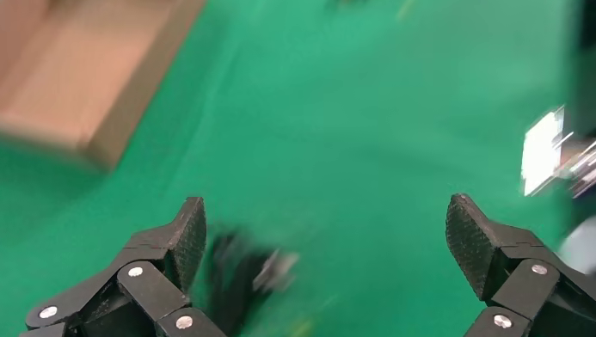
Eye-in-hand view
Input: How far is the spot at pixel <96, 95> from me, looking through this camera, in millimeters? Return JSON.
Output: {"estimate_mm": 400}
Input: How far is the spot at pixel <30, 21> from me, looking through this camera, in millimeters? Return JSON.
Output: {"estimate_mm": 422}
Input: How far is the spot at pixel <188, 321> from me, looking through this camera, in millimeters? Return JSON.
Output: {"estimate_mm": 83}
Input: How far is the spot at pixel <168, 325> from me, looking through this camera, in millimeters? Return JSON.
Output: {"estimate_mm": 83}
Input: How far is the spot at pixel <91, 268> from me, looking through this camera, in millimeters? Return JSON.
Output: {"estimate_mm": 330}
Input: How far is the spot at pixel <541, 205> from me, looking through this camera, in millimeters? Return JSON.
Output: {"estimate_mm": 317}
